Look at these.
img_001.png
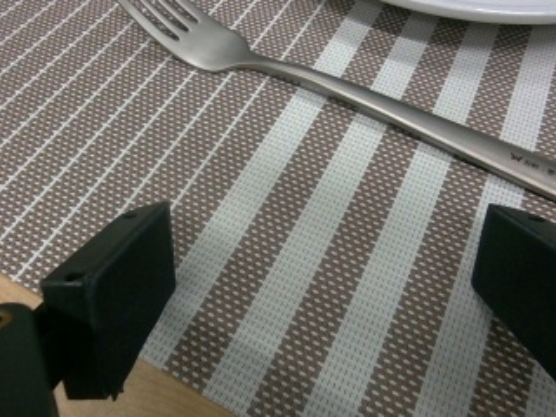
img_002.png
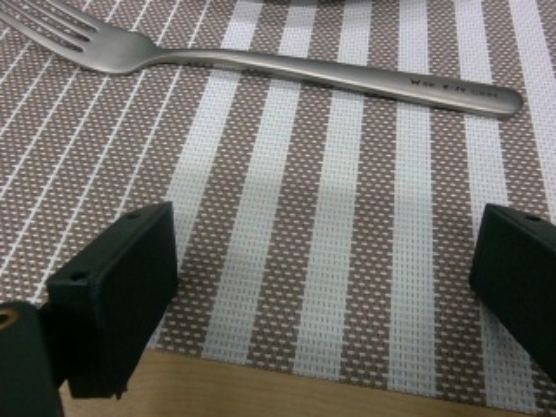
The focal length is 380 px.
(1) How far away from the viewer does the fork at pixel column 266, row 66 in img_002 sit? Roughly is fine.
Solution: Approx. 13 cm
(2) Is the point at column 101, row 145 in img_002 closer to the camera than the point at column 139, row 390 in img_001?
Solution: No
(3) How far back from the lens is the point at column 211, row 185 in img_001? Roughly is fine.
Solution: Approx. 11 cm
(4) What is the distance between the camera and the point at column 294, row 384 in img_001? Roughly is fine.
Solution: Approx. 9 cm
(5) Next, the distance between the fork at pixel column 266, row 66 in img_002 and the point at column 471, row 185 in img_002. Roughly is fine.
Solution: Approx. 8 cm
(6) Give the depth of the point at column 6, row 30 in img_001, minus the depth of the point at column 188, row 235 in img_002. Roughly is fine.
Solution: 4 cm
